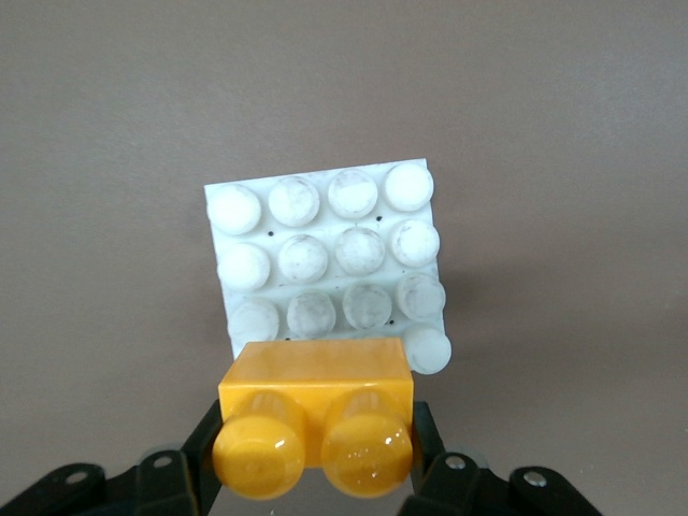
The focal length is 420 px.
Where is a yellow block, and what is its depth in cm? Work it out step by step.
Position in the image: (306, 403)
Opposite edges: (223, 419), (410, 417)
Apparent span = sqrt((410 - 223)^2 + (419 - 417)^2) = 187 px
Actual span: about 5.9 cm
Depth = focal length * actual span / apparent span = 420 * 5.9 / 187 = 13.3 cm
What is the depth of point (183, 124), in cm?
23.1
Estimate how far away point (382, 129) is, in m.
0.246
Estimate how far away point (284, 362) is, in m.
0.148
